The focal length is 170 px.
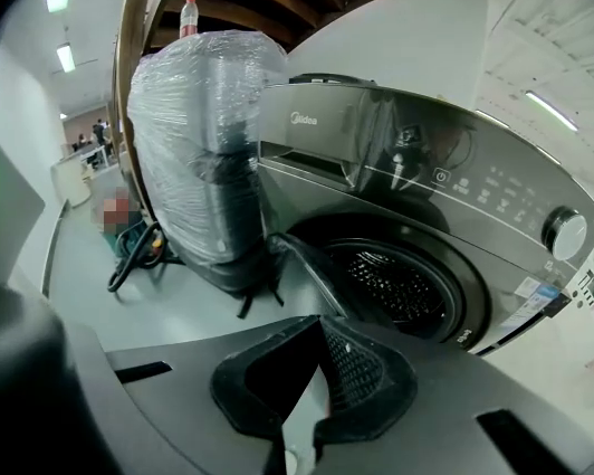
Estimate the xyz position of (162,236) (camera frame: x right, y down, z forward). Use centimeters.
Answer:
(-89.6, -0.5, 98.9)

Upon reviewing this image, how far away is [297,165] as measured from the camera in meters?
0.250

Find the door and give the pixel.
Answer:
[332,282]

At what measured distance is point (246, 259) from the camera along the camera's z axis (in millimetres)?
745

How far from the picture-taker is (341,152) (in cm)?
19.5

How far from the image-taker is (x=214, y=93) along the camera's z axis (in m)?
0.369

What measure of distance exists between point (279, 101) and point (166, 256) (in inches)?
46.11

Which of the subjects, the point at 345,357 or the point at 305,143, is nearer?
the point at 345,357

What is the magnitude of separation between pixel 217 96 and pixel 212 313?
0.868m

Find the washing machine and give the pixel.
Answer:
(434, 163)

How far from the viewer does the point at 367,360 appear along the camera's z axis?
0.063 metres

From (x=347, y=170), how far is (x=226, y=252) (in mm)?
603

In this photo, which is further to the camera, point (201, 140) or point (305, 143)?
point (201, 140)

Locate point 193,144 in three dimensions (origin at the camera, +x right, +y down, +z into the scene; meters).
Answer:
(-0.321, -0.278, 0.444)

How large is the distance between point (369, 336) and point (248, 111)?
634mm

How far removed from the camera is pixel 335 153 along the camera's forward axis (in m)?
0.201

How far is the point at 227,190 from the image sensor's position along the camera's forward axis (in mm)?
552

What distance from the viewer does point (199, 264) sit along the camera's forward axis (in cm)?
76.9

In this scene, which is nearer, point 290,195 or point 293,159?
point 293,159
